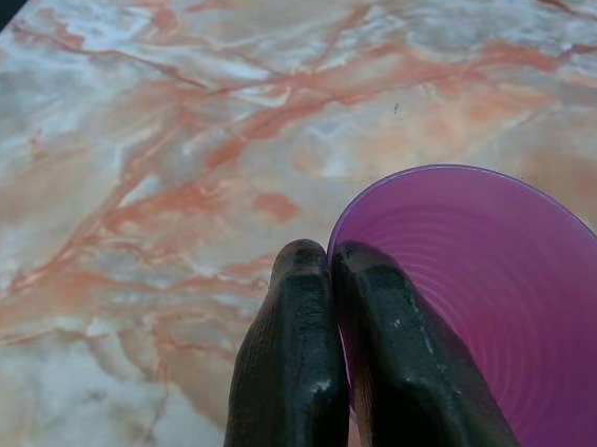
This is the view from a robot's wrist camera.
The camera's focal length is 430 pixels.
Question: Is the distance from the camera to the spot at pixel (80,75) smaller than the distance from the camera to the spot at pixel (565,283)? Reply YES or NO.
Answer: NO

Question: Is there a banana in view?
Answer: No, there isn't.

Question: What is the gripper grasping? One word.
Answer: Cup

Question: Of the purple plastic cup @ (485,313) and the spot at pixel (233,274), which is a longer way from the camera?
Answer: the spot at pixel (233,274)

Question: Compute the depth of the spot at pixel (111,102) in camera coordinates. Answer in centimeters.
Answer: about 30.0cm

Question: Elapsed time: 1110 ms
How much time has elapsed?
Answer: The elapsed time is 1110 ms.

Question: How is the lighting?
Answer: The lighting is soft and somewhat dim.

